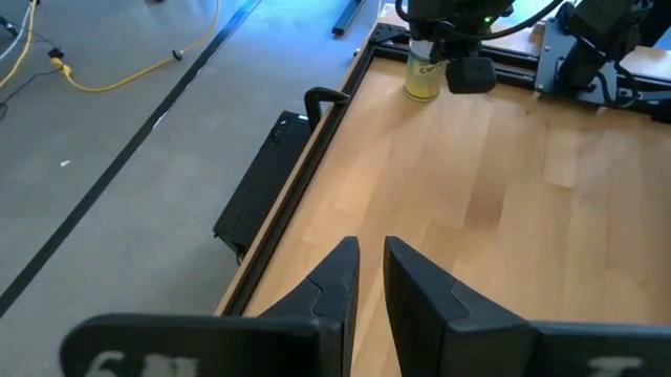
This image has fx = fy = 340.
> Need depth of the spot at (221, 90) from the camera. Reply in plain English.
The depth is 1.85m.
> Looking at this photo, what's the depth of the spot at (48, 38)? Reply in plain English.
Depth: 2.18m.
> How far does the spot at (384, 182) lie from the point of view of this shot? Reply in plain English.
It's about 0.54m away.
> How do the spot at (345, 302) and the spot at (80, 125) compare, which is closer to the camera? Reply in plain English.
The spot at (345, 302) is the nearer one.
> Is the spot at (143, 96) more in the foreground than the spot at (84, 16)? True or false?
true
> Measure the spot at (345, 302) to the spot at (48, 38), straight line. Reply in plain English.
My estimate is 3.02m.
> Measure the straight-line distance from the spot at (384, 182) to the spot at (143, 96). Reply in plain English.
About 1.83m apart.
